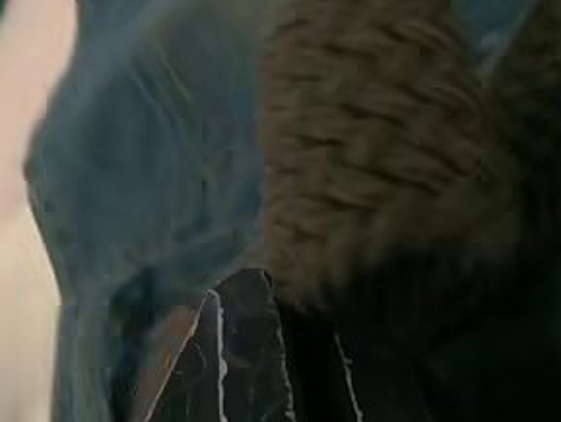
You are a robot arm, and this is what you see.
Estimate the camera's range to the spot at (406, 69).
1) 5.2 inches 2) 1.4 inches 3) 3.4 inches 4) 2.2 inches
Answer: 3)
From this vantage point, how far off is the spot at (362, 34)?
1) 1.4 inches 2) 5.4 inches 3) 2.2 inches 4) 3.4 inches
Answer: 4)
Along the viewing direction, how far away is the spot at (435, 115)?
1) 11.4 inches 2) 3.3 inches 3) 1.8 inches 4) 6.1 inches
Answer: 2)
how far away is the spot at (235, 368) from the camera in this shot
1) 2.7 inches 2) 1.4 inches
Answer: 1)
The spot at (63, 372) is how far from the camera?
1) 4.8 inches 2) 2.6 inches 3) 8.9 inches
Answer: 3)
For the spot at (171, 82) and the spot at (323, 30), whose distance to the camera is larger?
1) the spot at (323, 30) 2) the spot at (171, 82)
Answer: 2)
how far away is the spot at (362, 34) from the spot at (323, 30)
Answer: 0.2 inches
